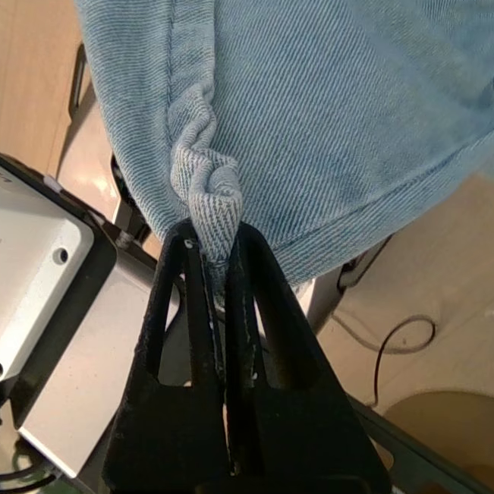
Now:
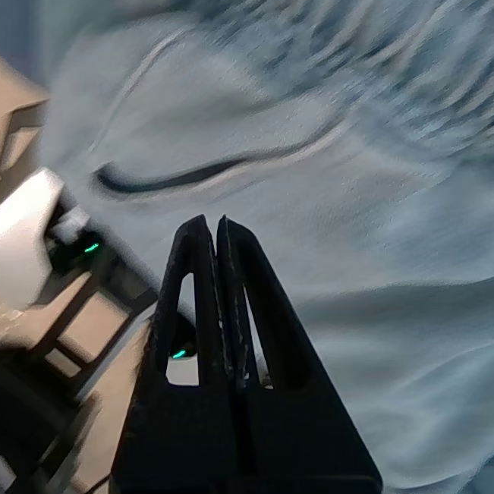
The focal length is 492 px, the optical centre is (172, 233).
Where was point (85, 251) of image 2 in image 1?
hidden
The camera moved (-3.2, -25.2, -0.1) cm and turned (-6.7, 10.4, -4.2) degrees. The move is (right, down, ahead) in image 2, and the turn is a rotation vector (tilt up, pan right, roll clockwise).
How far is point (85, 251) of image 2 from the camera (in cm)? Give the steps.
In image 1: hidden, so can't triangulate
Depth: about 89.1 cm
